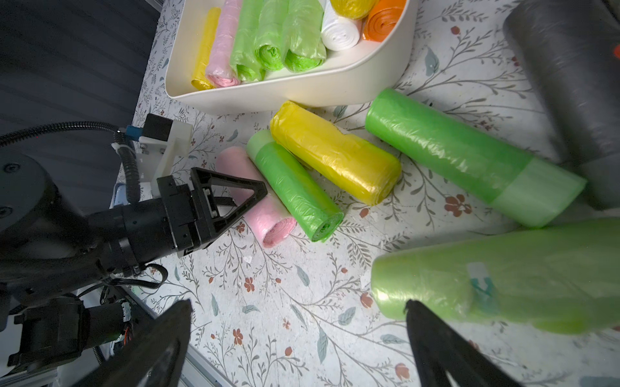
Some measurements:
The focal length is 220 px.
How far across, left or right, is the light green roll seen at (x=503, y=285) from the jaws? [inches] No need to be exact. 5 inches right
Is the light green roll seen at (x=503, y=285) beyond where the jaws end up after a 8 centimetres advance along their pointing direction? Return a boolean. False
